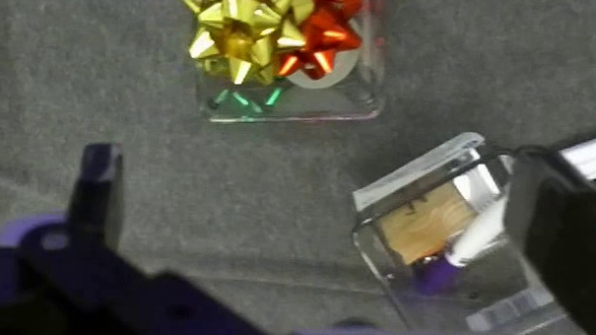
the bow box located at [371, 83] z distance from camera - 47.2 cm
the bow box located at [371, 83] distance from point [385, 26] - 3.7 cm
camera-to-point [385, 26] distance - 46.2 cm
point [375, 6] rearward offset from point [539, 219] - 29.7 cm
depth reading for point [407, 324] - 52.8 cm
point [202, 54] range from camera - 38.0 cm
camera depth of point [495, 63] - 46.9 cm
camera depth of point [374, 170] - 49.2 cm
